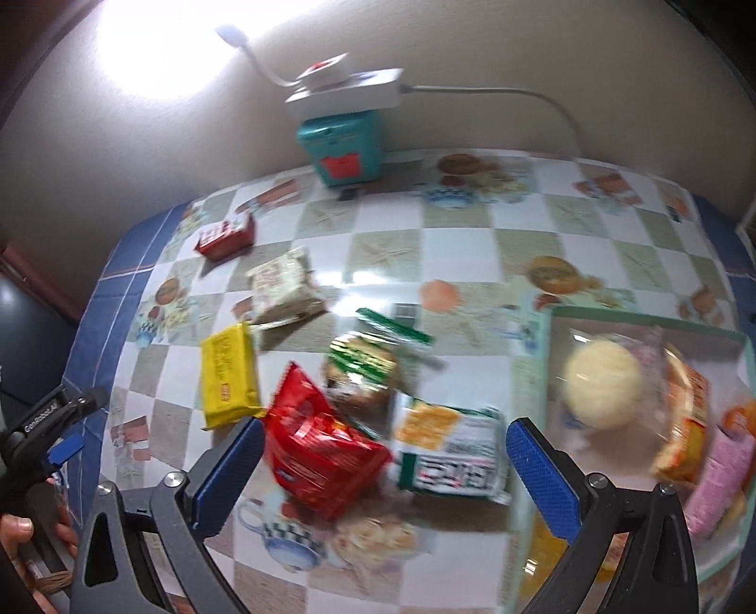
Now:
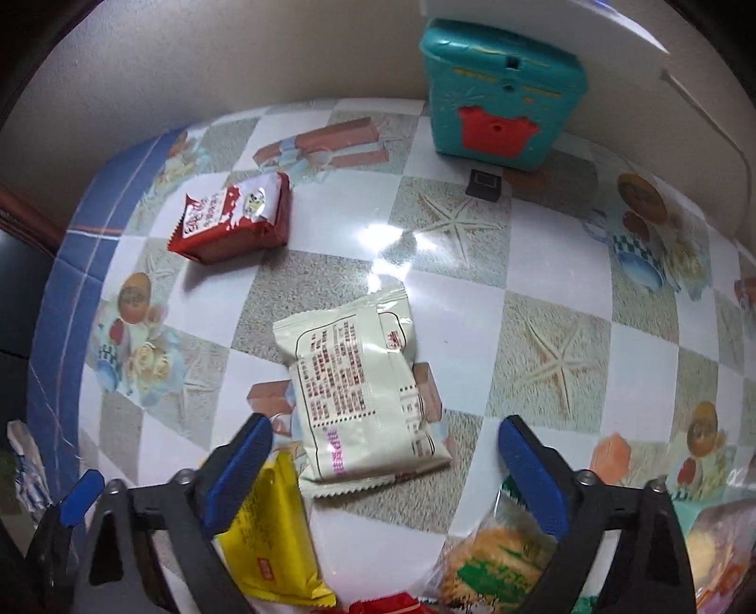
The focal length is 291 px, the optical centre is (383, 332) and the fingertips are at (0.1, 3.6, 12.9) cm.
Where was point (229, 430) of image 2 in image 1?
[221, 329]
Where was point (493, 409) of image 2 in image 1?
[345, 280]
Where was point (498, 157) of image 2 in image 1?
[352, 178]
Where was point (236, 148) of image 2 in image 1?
[224, 208]
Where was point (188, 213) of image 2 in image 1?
[203, 237]
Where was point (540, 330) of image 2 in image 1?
[372, 243]
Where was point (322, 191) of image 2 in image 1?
[270, 218]
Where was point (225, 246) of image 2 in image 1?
[223, 248]
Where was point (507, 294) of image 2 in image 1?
[353, 234]
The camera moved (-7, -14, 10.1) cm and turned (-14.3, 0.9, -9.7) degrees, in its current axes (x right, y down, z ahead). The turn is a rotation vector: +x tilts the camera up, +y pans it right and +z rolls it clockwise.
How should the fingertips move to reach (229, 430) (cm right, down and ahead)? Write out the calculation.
In image 1: (221, 329)
Lens distortion: too large to triangulate
Estimated depth: about 13.1 cm
Right of the camera: about -8.0 cm
Down from the camera: about 5.1 cm
Offset = (right, down, depth) - fingertips = (-8.0, 5.1, 13.1) - (0.1, 3.6, 12.9) = (-8.1, 1.5, 0.2) cm
Would closing now pinch that exact spot? no
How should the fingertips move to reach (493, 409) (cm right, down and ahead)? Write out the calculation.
In image 1: (345, 280)
Lens distortion: small
With the camera's turn undone = (345, 280) rotated by (14.3, -0.9, 9.7) degrees = (354, 193)
Shift in y = 193 - 409 = -216 px
Pixels from centre = 193 - 332 = -139 px
Depth = (focal length * move down - pixels from centre * move ahead) / shift = (291 * (-14) - (-139) * 10.1) / (-216) = (-4074 - (-1403.9)) / (-216) = -2670.1 / (-216) = 12.4 cm
Right of the camera: about 5.1 cm
Down from the camera: about 3.5 cm
Offset = (right, down, depth) - fingertips = (5.1, 3.5, 12.4) - (0.1, 3.6, 12.9) = (5.0, -0.1, -0.5) cm
Would closing now pinch that exact spot? maybe
